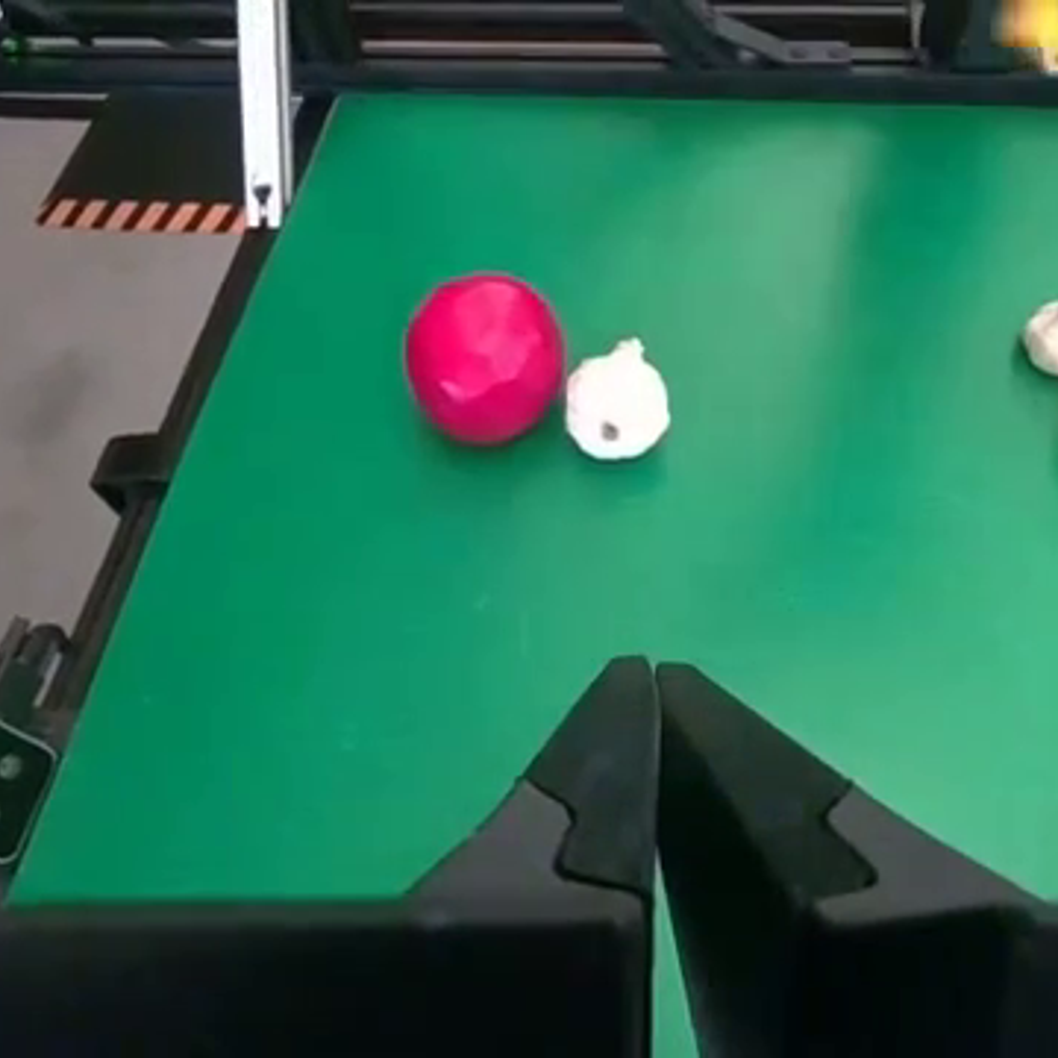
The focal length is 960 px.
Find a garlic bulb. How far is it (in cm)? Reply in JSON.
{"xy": [615, 386], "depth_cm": 38.5}
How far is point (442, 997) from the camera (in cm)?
3.6
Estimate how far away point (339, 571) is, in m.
0.40
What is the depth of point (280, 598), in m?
0.39
